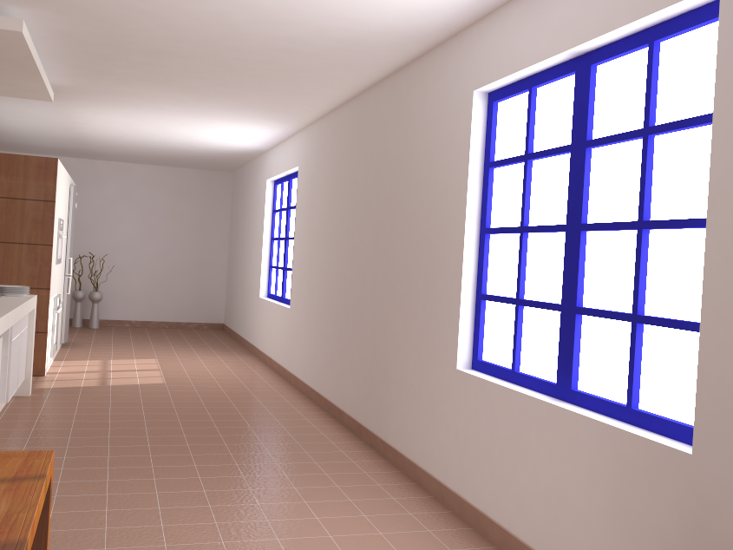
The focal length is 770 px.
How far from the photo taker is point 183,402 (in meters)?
6.22

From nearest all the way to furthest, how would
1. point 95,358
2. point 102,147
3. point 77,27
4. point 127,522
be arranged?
point 127,522 → point 77,27 → point 95,358 → point 102,147

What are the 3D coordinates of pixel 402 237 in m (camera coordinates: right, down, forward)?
(0.23, -0.24, 4.80)

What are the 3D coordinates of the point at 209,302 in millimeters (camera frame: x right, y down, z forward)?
(-2477, 429, 12149)

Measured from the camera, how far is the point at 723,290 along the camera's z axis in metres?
2.25

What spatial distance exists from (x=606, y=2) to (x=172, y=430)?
3871mm

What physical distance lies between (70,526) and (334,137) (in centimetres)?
396

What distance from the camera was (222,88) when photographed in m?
5.94

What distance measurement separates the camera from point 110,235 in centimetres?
1165

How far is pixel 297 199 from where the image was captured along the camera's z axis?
7662 mm

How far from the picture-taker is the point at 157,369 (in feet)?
25.8

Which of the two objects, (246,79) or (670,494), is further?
(246,79)

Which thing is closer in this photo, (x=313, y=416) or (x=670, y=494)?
(x=670, y=494)

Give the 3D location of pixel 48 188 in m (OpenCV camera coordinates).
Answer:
(-2.90, -0.79, 7.00)

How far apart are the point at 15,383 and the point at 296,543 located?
3042mm

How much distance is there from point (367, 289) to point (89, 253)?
7448mm

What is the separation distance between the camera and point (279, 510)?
3.76 metres

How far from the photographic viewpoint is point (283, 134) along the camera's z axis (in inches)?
317

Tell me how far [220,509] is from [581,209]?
2.19m

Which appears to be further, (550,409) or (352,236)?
(352,236)

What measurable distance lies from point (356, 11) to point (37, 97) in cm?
332

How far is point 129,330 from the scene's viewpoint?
37.2ft

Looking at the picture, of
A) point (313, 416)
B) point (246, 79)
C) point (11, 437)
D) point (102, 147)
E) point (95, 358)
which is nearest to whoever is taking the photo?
point (11, 437)
